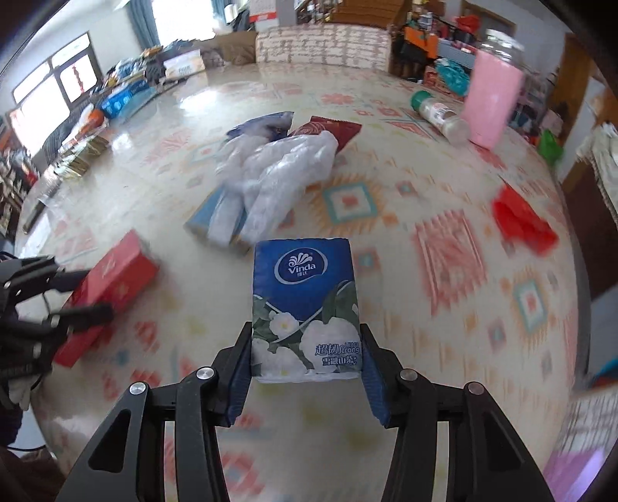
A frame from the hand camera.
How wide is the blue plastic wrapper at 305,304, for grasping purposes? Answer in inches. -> Maybe 1.9 in.
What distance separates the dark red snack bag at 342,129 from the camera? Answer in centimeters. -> Maybe 17.9 cm.
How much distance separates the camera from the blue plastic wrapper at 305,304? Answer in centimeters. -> Its depth is about 10.2 cm.
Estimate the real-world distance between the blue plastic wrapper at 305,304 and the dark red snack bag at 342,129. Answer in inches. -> approx 6.2 in
